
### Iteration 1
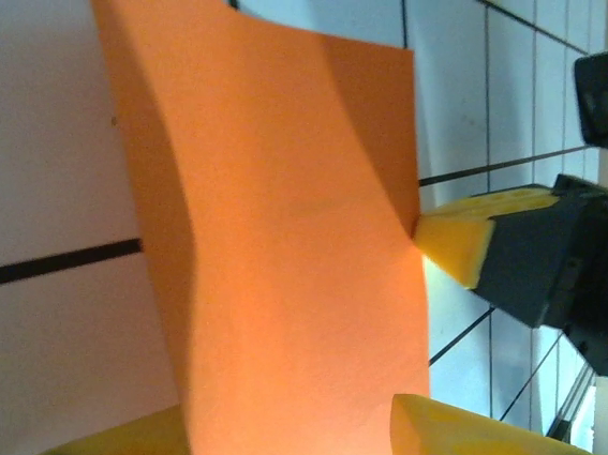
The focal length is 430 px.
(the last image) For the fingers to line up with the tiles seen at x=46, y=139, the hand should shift 59 mm left.

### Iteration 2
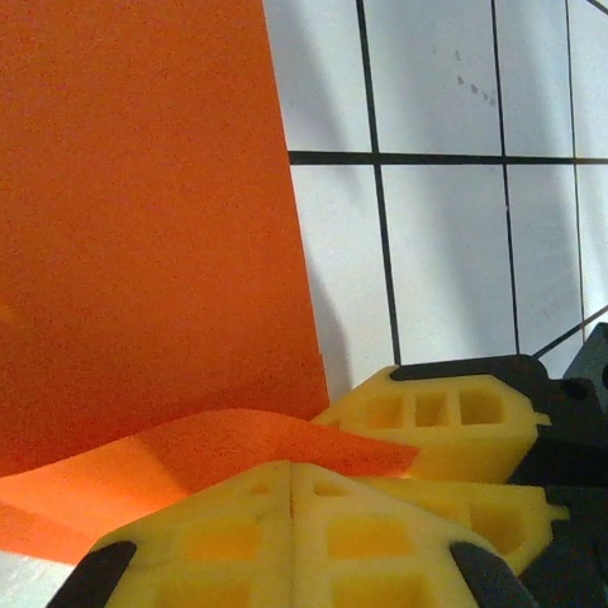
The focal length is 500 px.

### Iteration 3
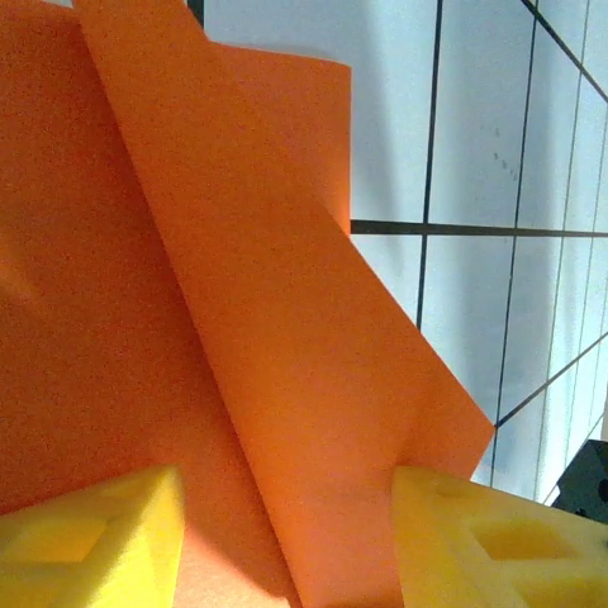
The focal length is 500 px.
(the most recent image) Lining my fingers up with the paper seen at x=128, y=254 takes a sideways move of 27 mm left.

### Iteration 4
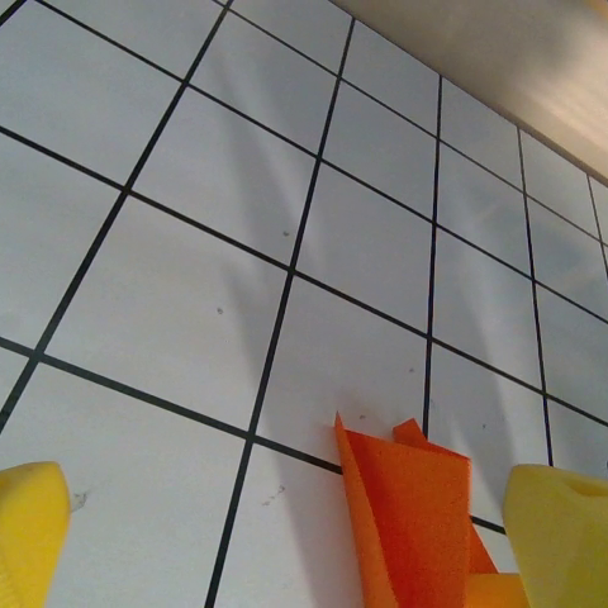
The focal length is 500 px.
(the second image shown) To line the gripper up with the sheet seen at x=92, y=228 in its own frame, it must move 41 mm up.
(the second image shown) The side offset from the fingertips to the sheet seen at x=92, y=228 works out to 39 mm left.
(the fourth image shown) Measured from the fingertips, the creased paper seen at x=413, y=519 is 153 mm away.
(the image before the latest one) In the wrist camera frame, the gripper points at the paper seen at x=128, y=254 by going up.
